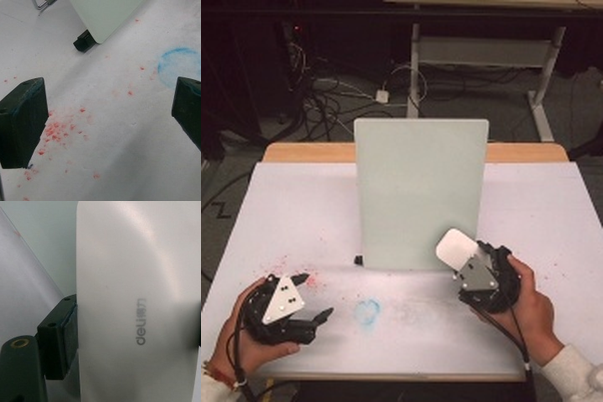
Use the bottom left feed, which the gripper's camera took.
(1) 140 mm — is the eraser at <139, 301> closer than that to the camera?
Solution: Yes
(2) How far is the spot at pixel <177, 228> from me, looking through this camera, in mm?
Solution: 85
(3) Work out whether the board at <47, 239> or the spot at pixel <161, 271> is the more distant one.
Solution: board at <47, 239>
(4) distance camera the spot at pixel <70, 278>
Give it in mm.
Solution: 148
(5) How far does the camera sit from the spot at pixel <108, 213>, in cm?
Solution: 8.8
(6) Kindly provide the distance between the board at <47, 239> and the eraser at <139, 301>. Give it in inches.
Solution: 3.9
